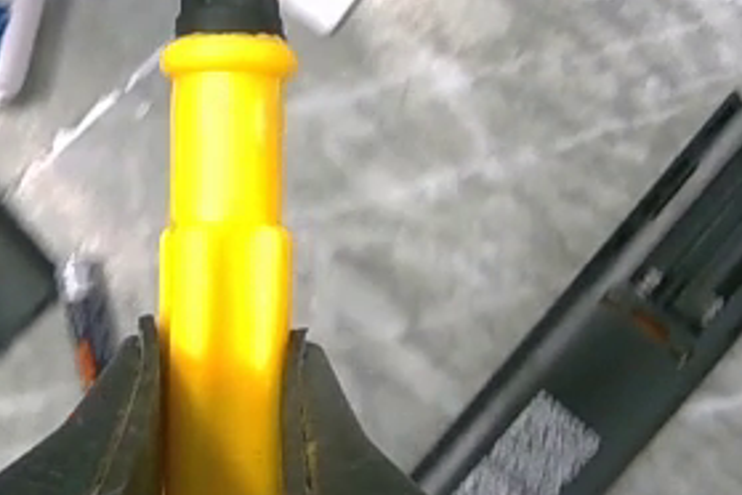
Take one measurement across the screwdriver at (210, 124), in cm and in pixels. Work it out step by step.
Actual size: about 1.5 cm
Edges: (170, 124), (282, 125)
Apparent size = sqrt((282 - 170)^2 + (125 - 124)^2) = 112 px
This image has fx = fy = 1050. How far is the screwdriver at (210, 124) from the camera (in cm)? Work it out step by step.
Depth = focal length * actual size / apparent size = 1050 * 1.5 / 112 = 14.1 cm
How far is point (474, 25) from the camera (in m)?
0.27
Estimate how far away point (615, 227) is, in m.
0.27
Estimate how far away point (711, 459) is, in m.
0.26
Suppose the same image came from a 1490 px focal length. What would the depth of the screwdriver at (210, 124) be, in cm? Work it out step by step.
Depth = focal length * actual size / apparent size = 1490 * 1.5 / 112 = 20.0 cm
